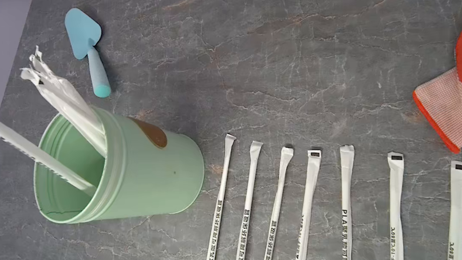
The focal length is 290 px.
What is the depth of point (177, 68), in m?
0.439
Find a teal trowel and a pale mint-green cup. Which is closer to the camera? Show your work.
Teal trowel: pixel (83, 30), depth ~ 52.8 cm
Pale mint-green cup: pixel (149, 177), depth ~ 29.9 cm
Depths: 29.9 < 52.8
Closer to the camera: pale mint-green cup
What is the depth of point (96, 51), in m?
0.522
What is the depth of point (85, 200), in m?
0.318
